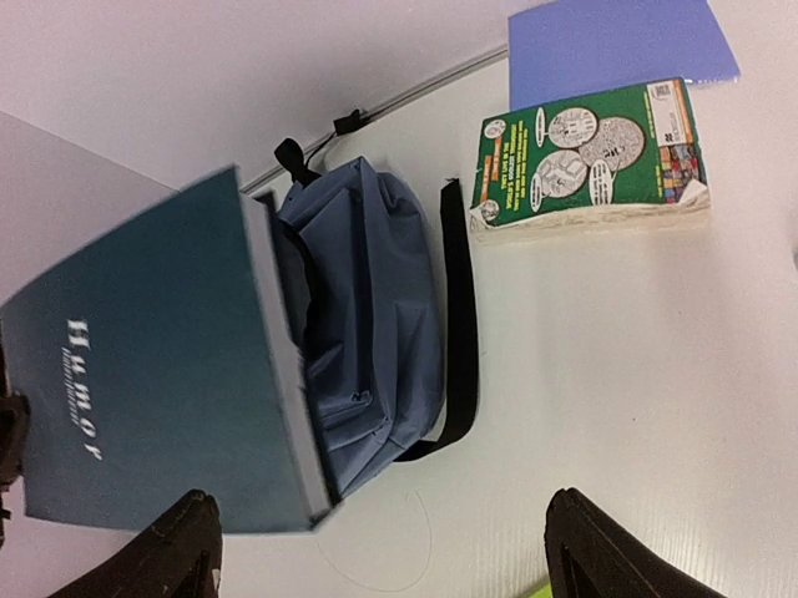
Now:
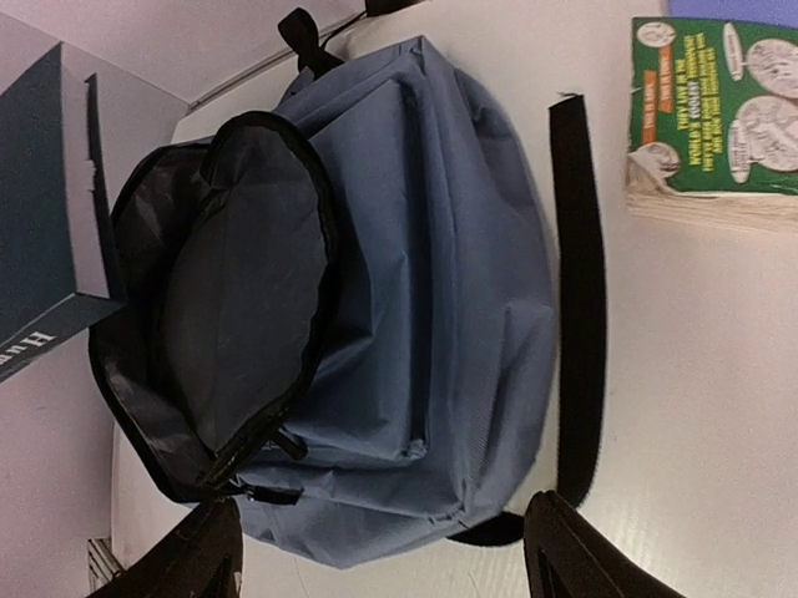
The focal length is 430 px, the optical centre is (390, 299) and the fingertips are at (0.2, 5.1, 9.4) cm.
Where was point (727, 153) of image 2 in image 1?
[529, 196]
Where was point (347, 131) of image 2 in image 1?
[320, 223]
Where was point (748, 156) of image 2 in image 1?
[541, 193]
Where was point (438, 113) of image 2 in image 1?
[367, 207]
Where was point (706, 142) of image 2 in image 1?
[516, 192]
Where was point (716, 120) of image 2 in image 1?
[523, 177]
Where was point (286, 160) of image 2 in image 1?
[286, 245]
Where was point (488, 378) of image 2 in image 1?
[391, 343]
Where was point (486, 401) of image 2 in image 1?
[392, 356]
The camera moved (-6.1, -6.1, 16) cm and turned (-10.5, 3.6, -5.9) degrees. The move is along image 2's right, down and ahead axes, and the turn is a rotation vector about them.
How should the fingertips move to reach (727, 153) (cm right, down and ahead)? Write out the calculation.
In image 1: (529, 196)
Lens distortion: too large to triangulate
Depth ≈ 15.5 cm
Right of the camera ≈ 16.3 cm
Down from the camera ≈ -7.1 cm
From the fingertips = (right, down, depth) - fingertips = (16.3, -7.1, 15.5) - (0.2, 5.1, 9.4) = (16.1, -12.2, 6.1) cm
Between the fingers? no
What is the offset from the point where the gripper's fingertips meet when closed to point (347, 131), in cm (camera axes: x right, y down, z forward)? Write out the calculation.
In image 1: (320, 223)
Lens distortion: small
Without the rotation = (320, 223) rotated by (10.5, -3.6, 5.9) degrees = (300, 128)
Shift in x = 300 - 347 = -47 px
Pixels from centre = 300 - 390 = -90 px
Depth = (focal length · move right - pixels from centre · move ahead) / shift = (430 · (-6.1) - (-90) · 16) / (-47) = (-2623 - (-1440)) / (-47) = -1183 / (-47) = 25.2 cm
Right of the camera ≈ -2.6 cm
Down from the camera ≈ -10.4 cm
From the fingertips = (right, down, depth) - fingertips = (-2.6, -10.4, 25.2) - (0.2, 5.1, 9.4) = (-2.8, -15.5, 15.8) cm
Between the fingers? no
